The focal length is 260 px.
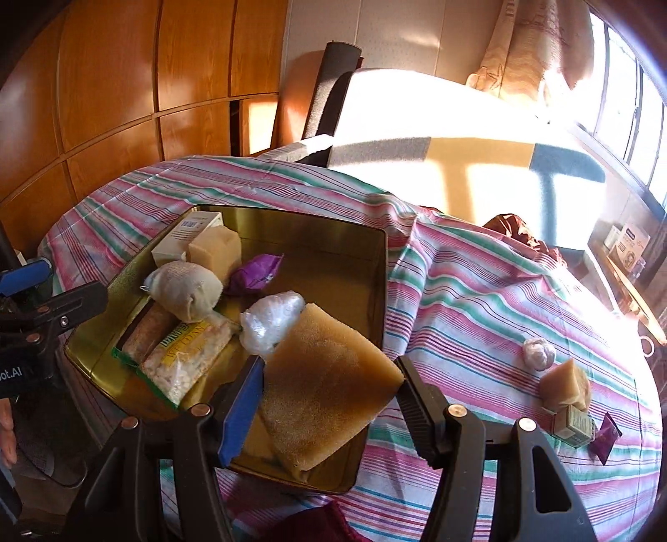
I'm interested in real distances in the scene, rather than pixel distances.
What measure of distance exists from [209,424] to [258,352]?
5.66 inches

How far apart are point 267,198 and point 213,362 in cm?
33.4

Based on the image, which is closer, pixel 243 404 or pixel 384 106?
pixel 243 404

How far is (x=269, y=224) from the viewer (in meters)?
0.333

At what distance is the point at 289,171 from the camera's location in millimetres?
514

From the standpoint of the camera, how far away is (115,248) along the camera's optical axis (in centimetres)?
32.6

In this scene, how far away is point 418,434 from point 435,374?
6.85 inches

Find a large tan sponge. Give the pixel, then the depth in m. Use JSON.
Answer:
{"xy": [325, 384], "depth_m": 0.107}

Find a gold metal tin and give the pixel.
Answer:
[375, 271]

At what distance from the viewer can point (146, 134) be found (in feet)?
2.054

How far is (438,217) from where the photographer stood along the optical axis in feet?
1.736

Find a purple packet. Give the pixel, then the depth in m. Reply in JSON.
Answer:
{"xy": [254, 273], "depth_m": 0.251}

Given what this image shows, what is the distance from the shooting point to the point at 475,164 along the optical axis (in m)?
0.721

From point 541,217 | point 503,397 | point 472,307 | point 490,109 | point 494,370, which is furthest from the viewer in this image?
point 541,217

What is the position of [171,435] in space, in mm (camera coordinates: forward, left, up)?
(62, 51, -47)

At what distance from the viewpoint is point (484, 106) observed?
0.609 metres

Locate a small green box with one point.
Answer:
(573, 421)

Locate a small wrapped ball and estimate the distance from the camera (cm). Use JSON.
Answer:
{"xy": [538, 352], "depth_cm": 21.9}

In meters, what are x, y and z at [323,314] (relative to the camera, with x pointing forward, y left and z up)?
(0.118, 0.002, -0.011)

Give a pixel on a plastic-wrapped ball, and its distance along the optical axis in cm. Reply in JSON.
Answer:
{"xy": [271, 321], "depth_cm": 21.8}

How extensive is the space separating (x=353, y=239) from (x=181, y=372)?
24.7 centimetres

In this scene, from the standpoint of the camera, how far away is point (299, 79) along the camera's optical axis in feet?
3.319

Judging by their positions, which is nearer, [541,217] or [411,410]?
[411,410]
